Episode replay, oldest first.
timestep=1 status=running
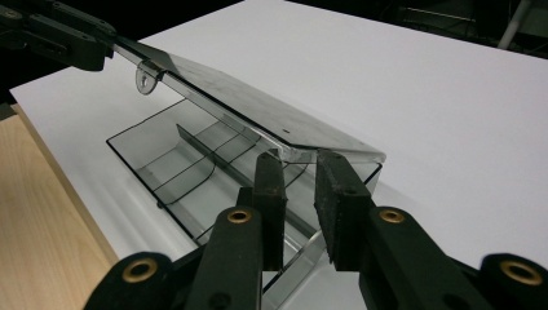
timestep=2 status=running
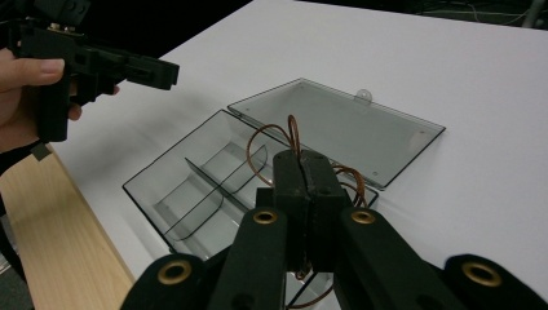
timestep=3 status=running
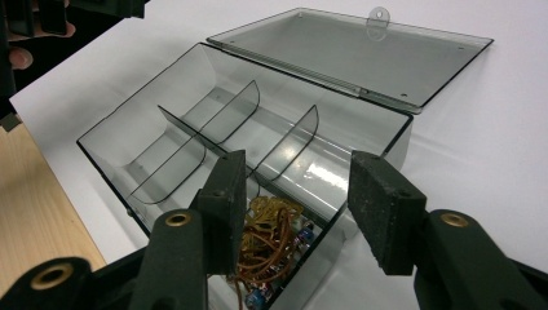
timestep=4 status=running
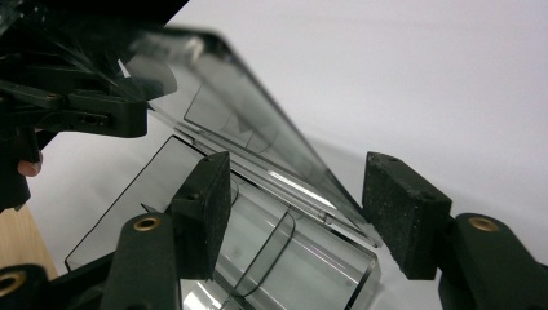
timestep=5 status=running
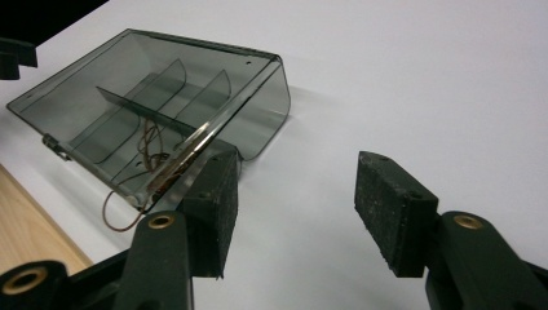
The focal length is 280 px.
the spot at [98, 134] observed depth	21.9cm
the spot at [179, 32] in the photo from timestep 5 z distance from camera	35.0cm
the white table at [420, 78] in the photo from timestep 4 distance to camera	22.0cm
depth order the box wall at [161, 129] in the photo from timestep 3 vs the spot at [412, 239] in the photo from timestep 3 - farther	the box wall at [161, 129] in the photo from timestep 3
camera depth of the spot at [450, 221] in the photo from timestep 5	6.6cm
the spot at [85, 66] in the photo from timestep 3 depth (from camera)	37.8cm
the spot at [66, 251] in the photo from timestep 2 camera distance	29.9cm
